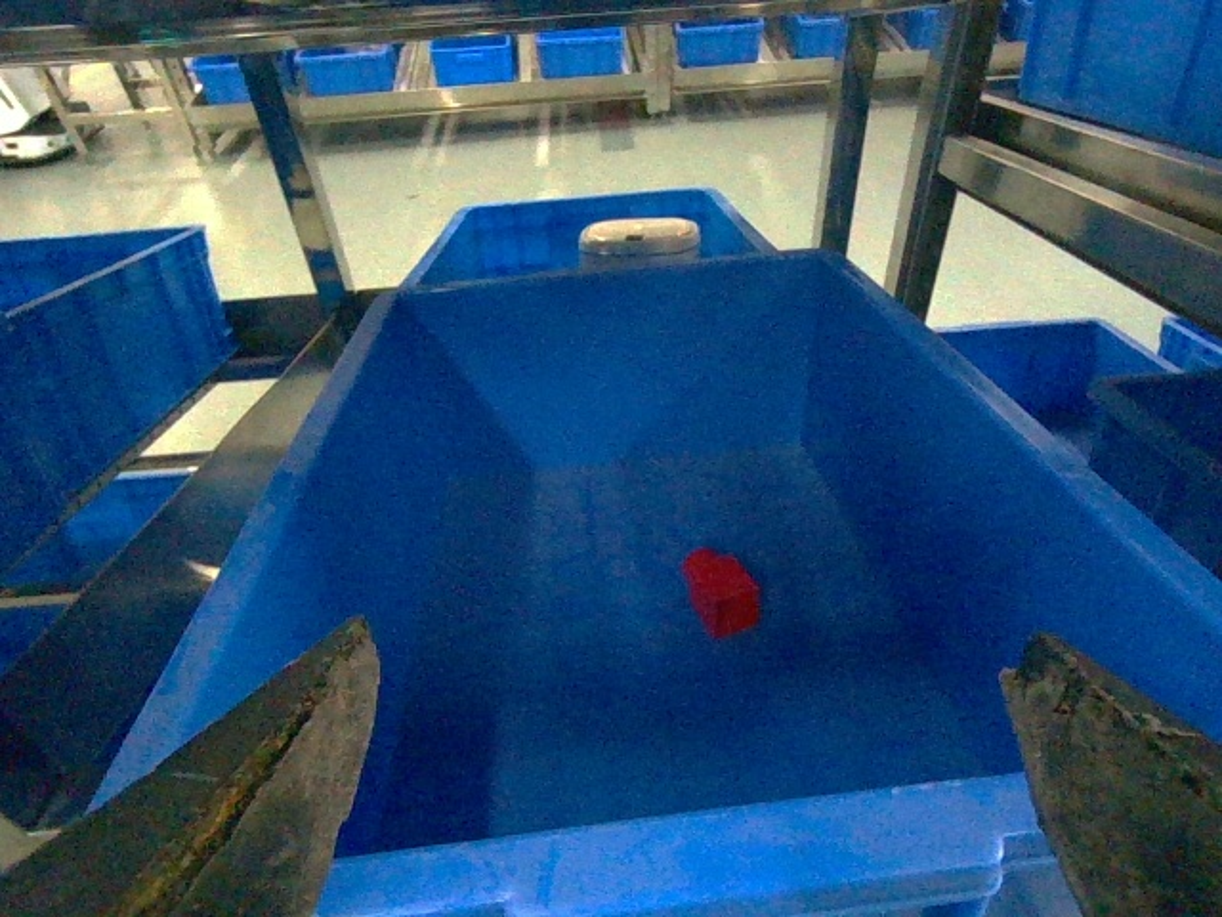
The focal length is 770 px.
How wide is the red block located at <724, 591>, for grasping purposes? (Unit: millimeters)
About 43 mm, judging by the image.

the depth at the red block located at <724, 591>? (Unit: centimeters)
Maybe 47.7 cm.

